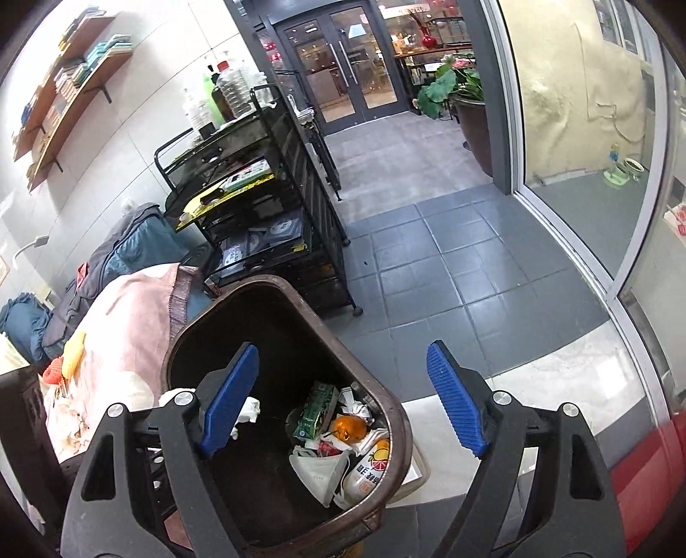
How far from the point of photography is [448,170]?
1823 mm

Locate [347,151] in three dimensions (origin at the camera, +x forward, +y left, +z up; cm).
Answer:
(283.2, -4.1, 146.7)

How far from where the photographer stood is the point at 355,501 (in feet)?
0.980

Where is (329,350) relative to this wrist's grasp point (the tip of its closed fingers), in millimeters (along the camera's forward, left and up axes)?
(93, 13, -26)

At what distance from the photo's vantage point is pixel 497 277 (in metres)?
0.918

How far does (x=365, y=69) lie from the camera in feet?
9.927

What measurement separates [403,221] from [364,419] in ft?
3.751

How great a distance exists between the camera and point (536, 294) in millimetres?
793

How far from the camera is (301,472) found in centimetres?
35.0

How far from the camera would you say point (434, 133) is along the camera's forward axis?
2.458 m

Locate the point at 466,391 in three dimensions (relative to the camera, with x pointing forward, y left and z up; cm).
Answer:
(7.9, -4.2, -3.9)

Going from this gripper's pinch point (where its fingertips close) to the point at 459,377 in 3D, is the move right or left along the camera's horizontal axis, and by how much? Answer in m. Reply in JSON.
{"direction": "right", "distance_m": 0.042}

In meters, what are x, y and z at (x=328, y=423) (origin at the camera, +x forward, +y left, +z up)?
(0.429, 0.028, -0.264)

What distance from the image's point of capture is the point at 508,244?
3.259 ft

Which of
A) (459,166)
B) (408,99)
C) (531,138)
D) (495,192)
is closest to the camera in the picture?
(531,138)

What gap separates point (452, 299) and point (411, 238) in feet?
1.400

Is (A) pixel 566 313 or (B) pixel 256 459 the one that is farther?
(A) pixel 566 313

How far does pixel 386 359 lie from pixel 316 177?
745 mm

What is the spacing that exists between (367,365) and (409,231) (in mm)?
730

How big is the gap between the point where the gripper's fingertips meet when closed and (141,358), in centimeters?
29.6

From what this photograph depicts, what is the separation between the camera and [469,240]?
110.2 centimetres

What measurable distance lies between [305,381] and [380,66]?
421.5 centimetres

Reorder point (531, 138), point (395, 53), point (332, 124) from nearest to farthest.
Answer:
point (531, 138) < point (395, 53) < point (332, 124)

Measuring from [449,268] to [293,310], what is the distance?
35.49 inches

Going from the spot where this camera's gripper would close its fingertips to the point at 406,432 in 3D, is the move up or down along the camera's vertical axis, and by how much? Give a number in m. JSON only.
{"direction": "down", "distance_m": 0.068}

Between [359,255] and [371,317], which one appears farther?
[359,255]
